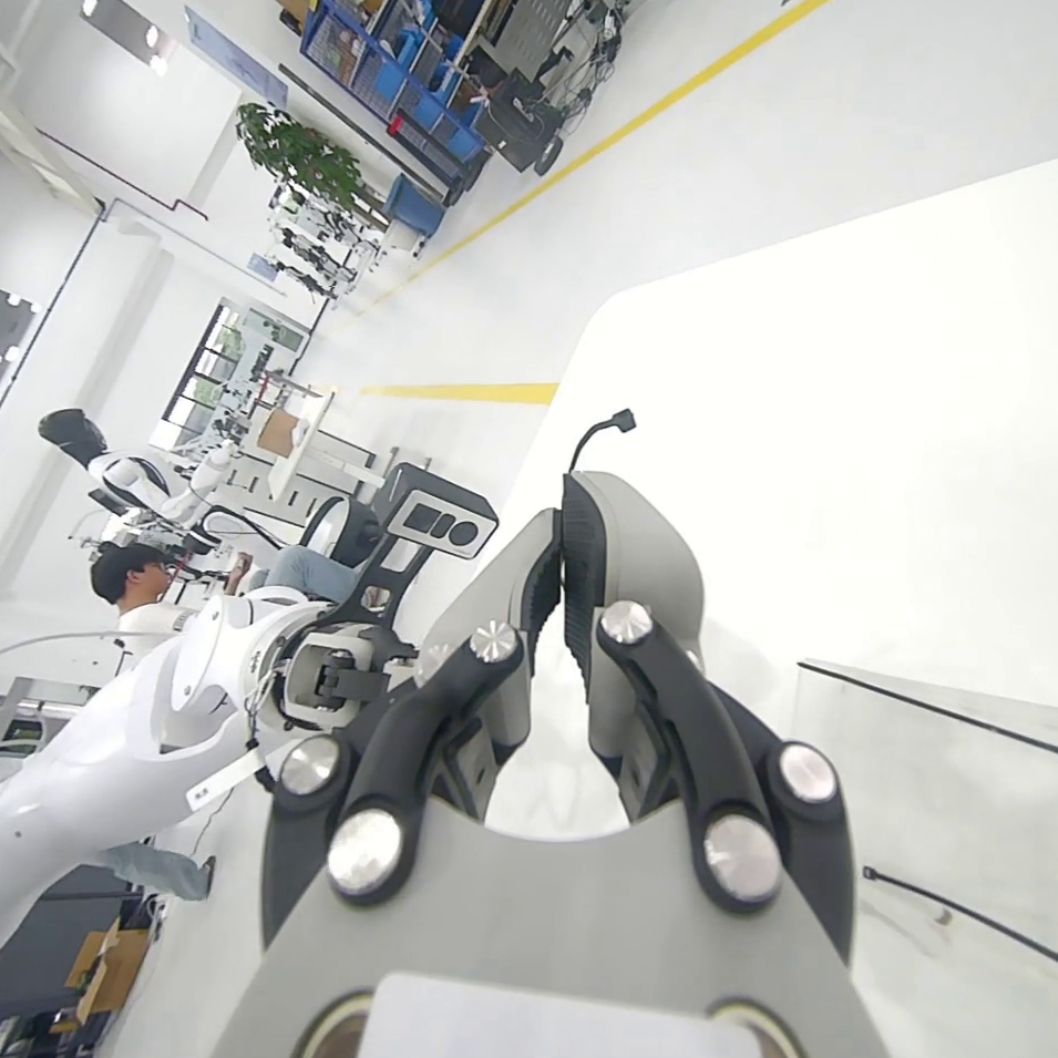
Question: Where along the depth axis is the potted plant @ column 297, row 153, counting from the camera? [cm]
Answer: roughly 439 centimeters

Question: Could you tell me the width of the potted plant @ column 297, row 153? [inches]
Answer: roughly 22 inches

